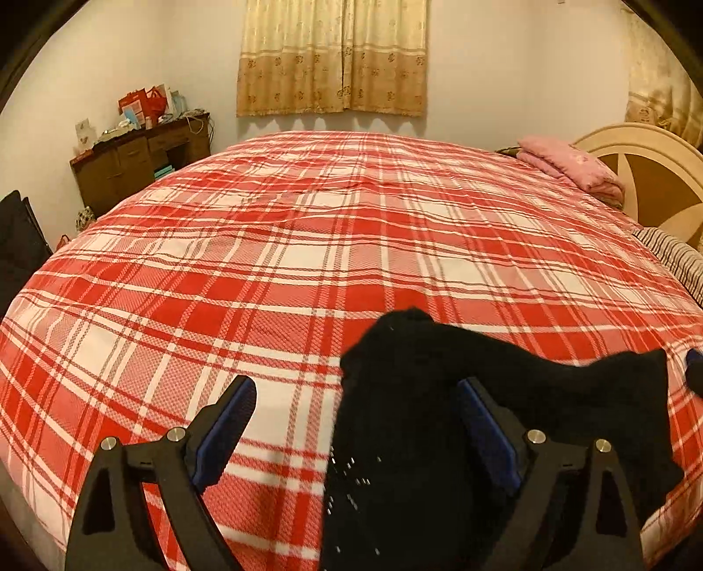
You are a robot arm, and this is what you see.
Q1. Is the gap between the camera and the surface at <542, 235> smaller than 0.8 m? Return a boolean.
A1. True

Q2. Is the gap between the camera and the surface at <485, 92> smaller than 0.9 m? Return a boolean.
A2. False

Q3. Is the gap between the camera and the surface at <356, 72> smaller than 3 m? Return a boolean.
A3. True

